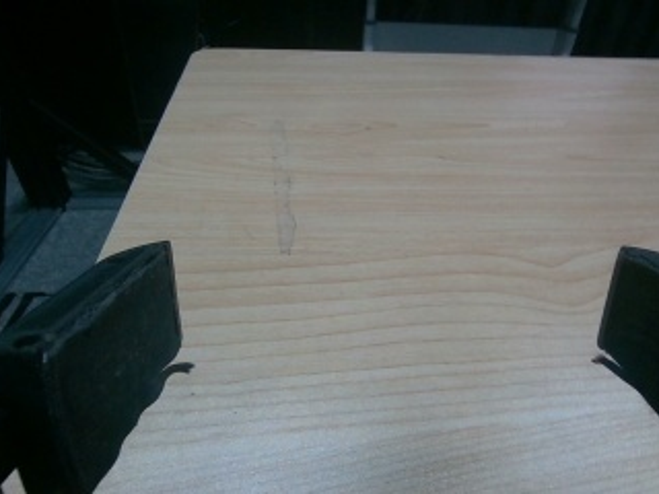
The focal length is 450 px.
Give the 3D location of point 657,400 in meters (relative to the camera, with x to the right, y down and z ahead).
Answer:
(0.057, 0.027, 0.075)

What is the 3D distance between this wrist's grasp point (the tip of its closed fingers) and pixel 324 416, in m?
0.06

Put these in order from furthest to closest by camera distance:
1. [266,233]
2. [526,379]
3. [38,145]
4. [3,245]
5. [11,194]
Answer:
1. [11,194]
2. [38,145]
3. [3,245]
4. [266,233]
5. [526,379]

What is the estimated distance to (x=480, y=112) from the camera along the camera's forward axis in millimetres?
355

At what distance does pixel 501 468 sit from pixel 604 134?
0.974ft

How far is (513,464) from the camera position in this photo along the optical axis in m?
0.13

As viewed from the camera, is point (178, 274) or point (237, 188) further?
point (237, 188)

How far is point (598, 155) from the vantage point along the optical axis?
300mm

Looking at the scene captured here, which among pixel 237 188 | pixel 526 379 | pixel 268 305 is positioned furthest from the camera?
pixel 237 188

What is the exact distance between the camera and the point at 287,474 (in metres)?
0.13

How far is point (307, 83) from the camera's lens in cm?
39.1

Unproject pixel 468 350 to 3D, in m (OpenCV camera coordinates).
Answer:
(0.051, 0.038, 0.162)

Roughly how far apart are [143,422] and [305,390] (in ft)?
0.17

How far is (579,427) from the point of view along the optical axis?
139mm

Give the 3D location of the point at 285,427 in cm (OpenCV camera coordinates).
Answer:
(-1.3, 5.5, 13.8)

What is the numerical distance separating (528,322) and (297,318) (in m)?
0.09

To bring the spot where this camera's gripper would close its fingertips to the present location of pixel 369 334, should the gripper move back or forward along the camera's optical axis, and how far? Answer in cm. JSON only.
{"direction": "forward", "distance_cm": 5.5}

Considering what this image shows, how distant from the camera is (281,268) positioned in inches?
7.71

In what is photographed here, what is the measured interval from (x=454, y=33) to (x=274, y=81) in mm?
811

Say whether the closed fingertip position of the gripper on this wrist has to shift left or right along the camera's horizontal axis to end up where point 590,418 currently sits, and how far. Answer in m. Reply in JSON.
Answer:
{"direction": "right", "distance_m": 0.070}

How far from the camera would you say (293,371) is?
154 millimetres

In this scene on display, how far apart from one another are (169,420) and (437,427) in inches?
3.26

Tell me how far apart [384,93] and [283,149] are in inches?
5.44

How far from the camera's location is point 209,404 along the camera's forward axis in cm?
14.3

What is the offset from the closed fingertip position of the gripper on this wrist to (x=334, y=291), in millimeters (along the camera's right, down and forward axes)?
(-12, 11, 73)

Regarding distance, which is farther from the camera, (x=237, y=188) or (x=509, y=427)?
(x=237, y=188)

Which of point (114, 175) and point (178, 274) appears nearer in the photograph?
point (178, 274)
